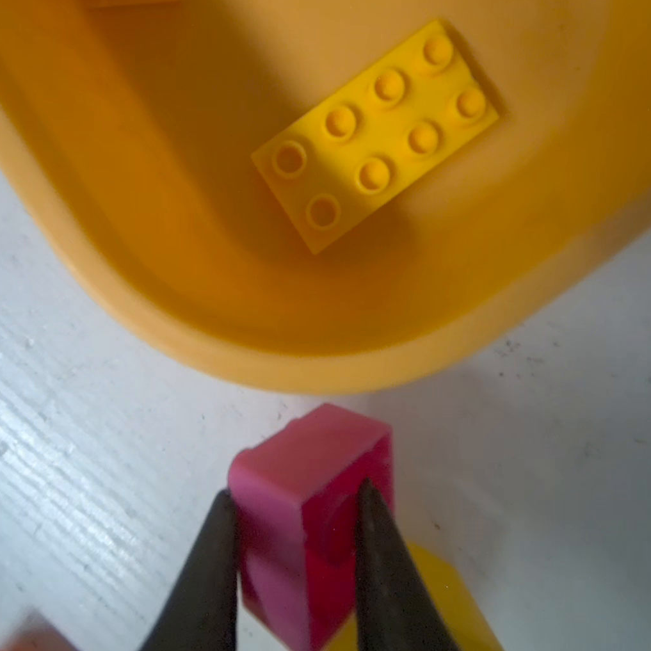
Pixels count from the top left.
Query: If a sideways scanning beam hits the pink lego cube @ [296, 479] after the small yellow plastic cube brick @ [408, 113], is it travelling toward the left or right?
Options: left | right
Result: left
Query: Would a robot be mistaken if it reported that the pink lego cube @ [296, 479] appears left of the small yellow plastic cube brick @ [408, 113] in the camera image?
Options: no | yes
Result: no
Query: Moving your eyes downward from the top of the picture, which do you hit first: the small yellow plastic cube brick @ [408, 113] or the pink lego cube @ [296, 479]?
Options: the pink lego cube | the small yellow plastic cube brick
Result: the small yellow plastic cube brick
